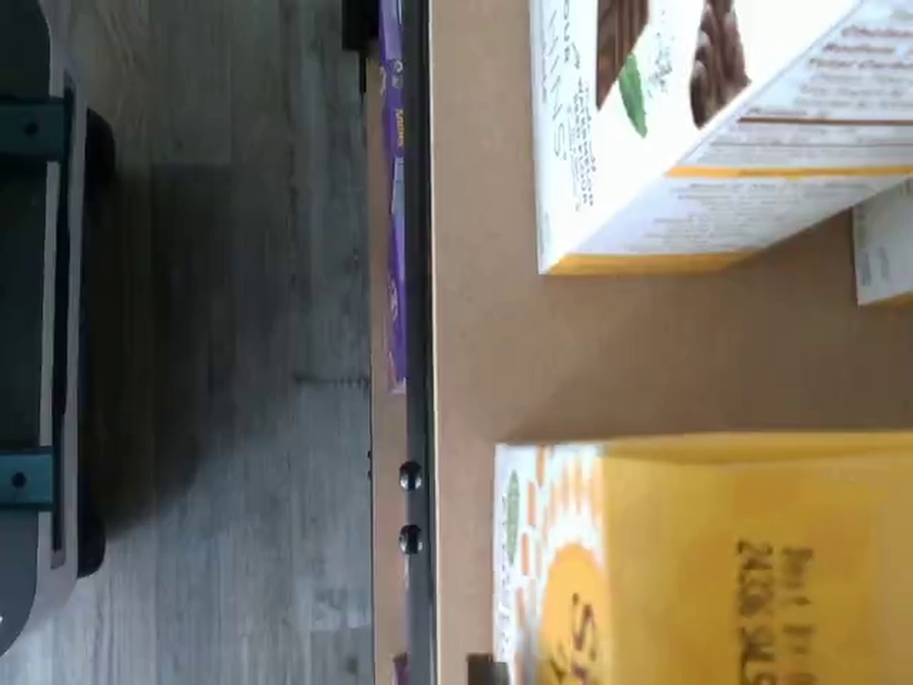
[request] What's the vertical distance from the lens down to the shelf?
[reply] around 0.232 meters
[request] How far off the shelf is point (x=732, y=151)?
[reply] around 0.105 meters
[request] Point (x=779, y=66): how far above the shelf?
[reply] around 0.136 meters
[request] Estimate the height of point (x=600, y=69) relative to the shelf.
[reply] around 0.071 meters
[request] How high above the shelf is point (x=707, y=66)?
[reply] around 0.119 meters
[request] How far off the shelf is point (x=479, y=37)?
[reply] around 0.000 meters
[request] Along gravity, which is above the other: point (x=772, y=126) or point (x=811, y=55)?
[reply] point (x=811, y=55)
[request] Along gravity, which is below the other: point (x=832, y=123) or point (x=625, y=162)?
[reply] point (x=625, y=162)
